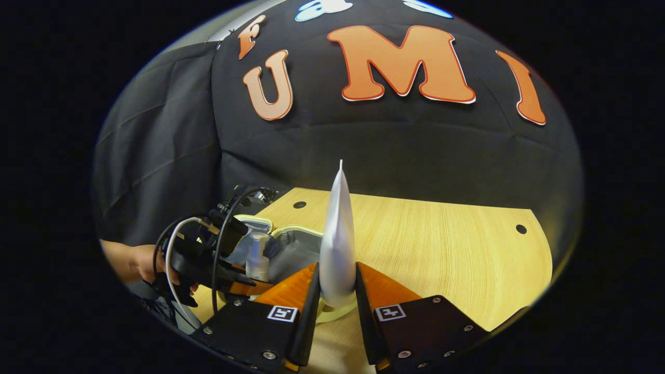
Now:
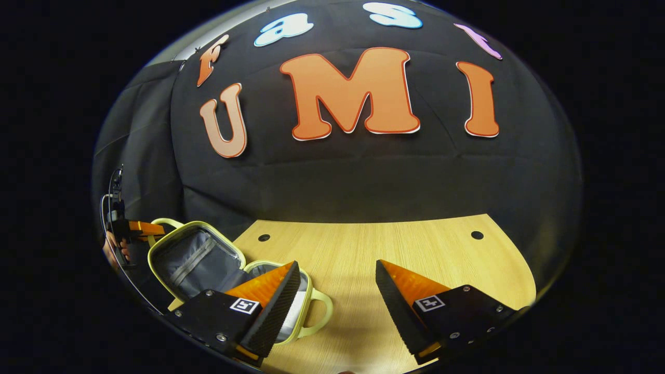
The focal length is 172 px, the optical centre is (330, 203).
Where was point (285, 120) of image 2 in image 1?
[333, 83]
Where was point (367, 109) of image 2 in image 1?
[420, 76]
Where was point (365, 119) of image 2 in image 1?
[419, 84]
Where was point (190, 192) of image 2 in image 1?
[228, 157]
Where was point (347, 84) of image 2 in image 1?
[399, 51]
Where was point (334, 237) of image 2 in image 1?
[377, 210]
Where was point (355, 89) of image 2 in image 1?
[406, 56]
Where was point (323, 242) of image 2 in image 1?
[365, 214]
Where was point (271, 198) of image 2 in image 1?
[314, 164]
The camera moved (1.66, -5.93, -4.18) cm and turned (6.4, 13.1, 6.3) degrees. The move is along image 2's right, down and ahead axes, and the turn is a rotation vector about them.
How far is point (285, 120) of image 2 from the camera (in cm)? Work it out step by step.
Match in image 1: (333, 83)
Lens distortion: too large to triangulate
Depth by eye: about 43.7 cm
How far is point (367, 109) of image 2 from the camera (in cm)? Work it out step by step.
Match in image 1: (420, 76)
Lens distortion: too large to triangulate
Depth by eye: about 37.2 cm
